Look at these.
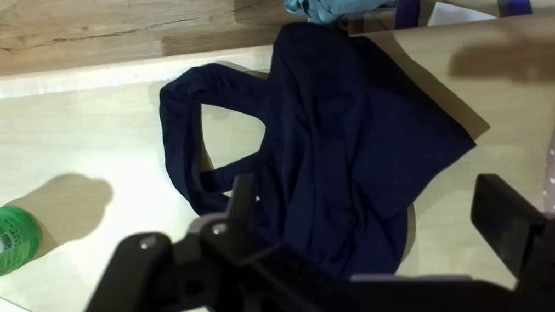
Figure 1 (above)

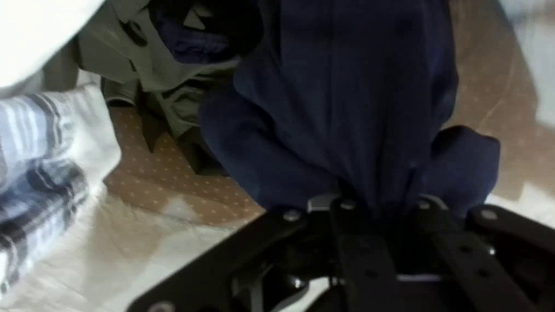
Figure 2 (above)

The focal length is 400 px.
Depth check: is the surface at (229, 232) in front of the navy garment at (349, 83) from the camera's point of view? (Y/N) N
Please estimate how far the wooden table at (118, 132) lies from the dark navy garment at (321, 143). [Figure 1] Approximately 22.3 centimeters
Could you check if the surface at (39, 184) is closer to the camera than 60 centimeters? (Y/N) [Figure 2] Y
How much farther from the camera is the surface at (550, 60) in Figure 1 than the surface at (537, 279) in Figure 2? 27.1 centimeters
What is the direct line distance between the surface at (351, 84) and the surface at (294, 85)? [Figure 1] Approximately 5.1 centimeters
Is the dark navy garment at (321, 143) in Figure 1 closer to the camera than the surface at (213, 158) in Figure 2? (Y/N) Y
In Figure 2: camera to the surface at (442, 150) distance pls Approximately 14.3 centimeters
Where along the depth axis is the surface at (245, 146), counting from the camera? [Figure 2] Approximately 15.5 centimeters
